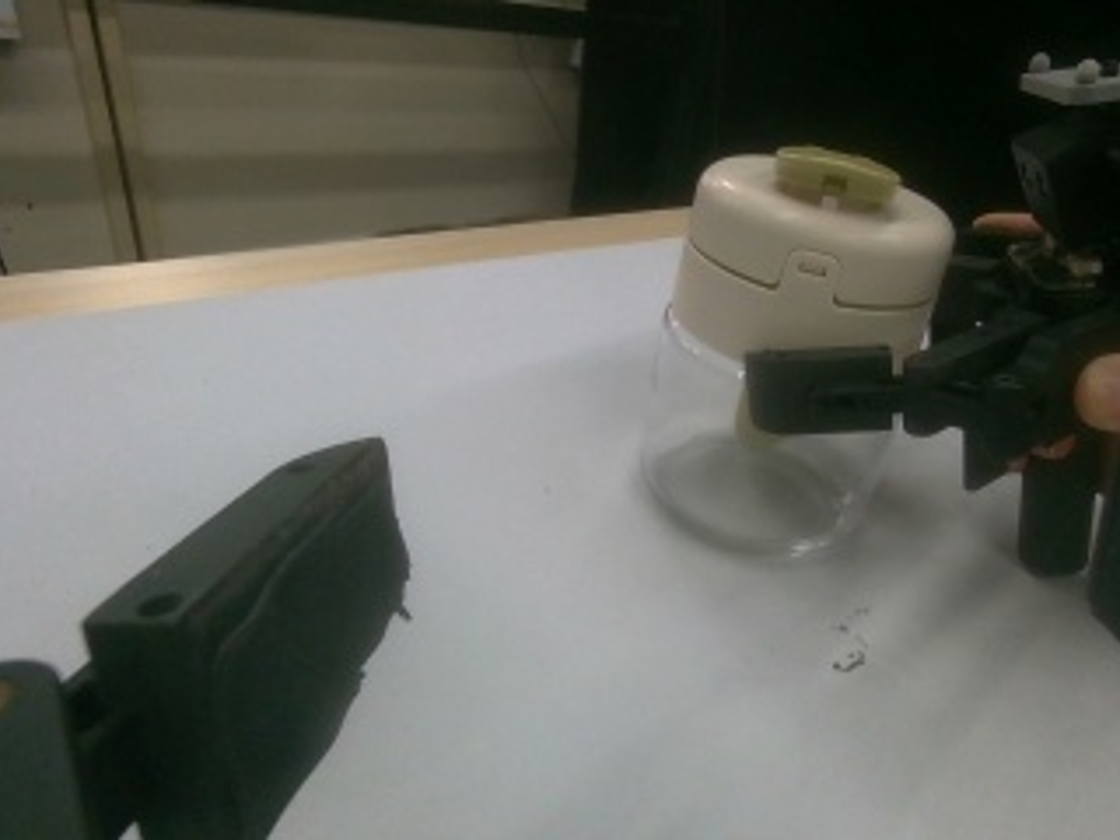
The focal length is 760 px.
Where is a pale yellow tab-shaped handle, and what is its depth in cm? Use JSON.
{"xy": [827, 173], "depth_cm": 19.8}
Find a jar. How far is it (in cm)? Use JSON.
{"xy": [817, 250], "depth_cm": 20.0}
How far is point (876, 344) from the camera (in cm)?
20.8
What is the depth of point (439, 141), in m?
1.54
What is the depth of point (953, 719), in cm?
21.2
